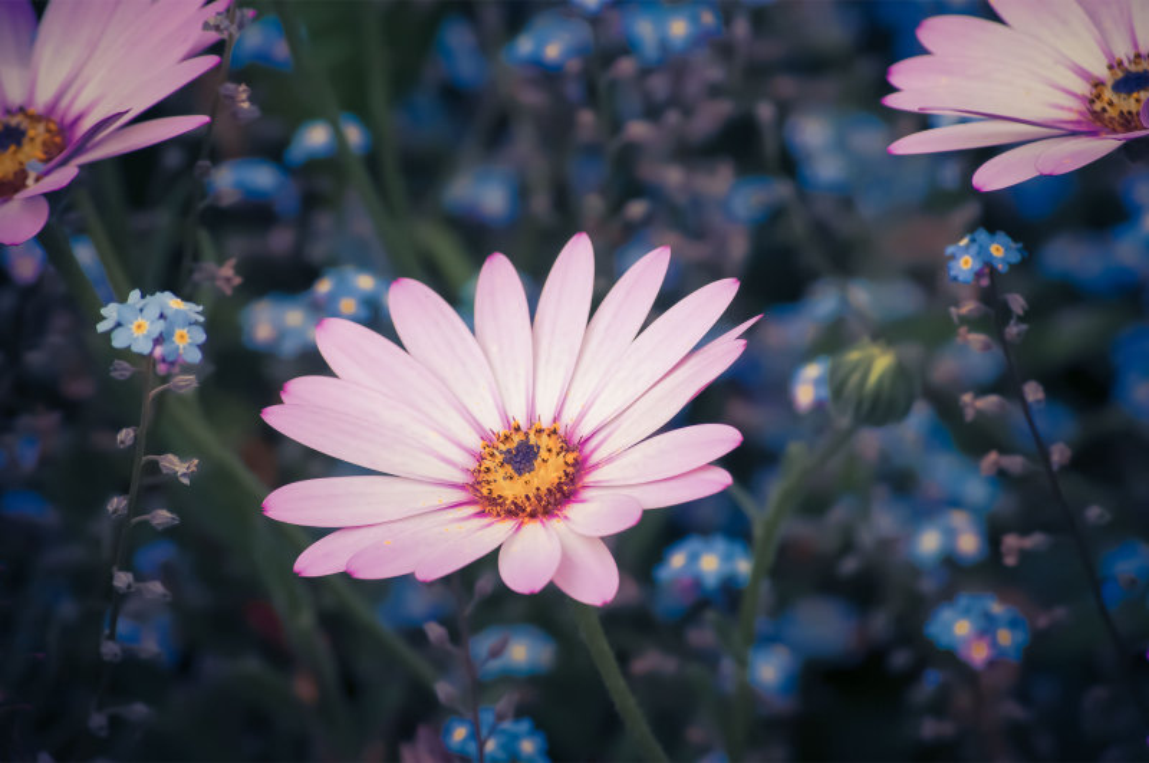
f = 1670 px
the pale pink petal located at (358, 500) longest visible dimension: 0.024 metres
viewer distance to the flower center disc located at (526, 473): 0.211 metres
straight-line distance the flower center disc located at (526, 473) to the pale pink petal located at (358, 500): 0.024 metres
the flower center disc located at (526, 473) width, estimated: 0.014 metres
